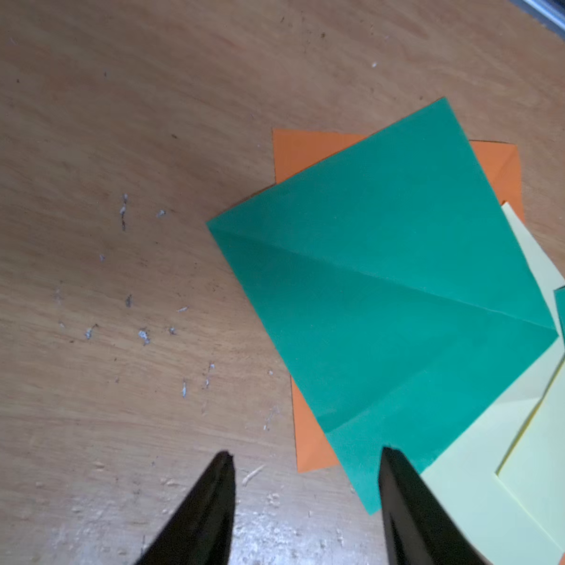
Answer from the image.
To get the green paper near [374, 255] more centred, should the arm rotate the camera a bit left? Answer in JSON.
=> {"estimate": "no"}
Suppose a robot drags the green paper near [374, 255] a little to the right. Relative to the image, is that away from the centre or toward the centre? Answer in JSON.
=> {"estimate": "away from the centre"}
